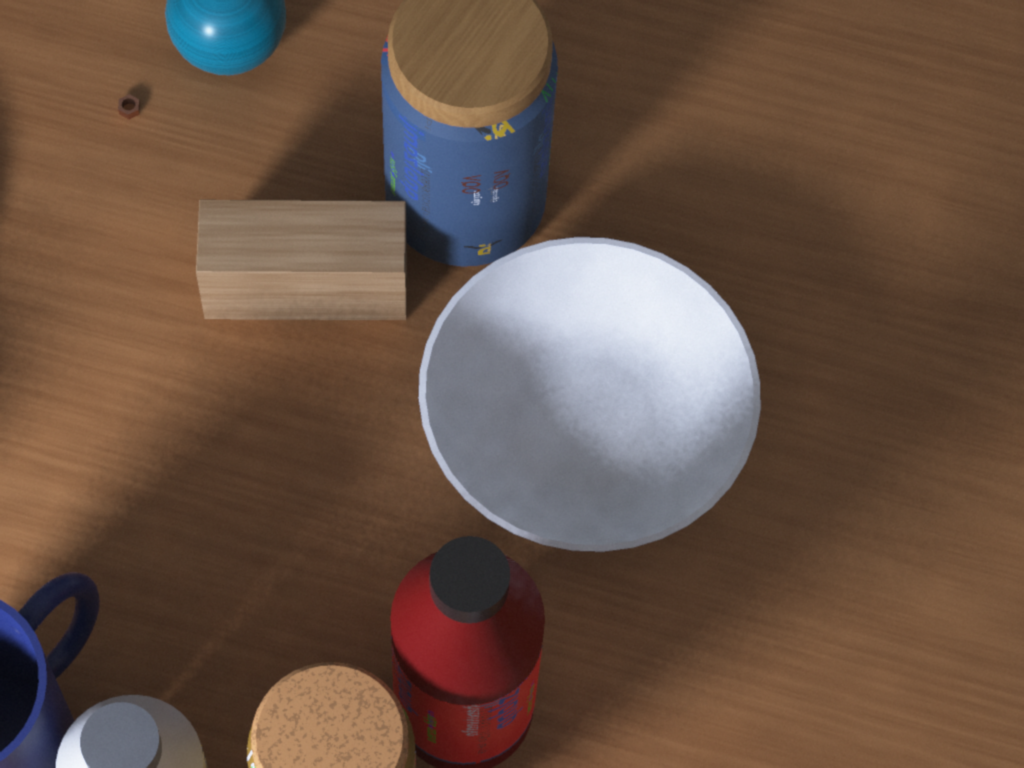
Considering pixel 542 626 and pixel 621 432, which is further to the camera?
pixel 621 432

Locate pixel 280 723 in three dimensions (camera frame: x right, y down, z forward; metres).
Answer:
(-0.088, 0.129, 0.977)

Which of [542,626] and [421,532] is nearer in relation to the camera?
[542,626]

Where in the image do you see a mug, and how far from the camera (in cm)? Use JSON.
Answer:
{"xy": [24, 673], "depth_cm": 109.3}

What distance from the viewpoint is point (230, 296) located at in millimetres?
1162

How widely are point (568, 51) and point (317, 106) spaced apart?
0.125m

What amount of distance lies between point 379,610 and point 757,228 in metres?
0.258

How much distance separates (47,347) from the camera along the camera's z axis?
46.29 inches

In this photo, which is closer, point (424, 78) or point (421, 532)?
point (424, 78)

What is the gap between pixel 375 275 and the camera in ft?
3.750

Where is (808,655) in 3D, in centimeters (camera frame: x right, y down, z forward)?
(13.0, 11.9, 112.8)

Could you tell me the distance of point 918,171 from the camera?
122.6 centimetres

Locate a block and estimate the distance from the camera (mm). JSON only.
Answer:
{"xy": [302, 259], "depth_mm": 1142}

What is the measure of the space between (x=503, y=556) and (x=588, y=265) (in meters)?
0.242

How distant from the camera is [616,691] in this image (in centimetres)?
111.9

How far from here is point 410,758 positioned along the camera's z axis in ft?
3.256

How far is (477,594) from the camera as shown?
954 mm

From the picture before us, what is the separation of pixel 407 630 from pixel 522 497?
0.164 meters

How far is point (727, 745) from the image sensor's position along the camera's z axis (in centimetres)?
111.1
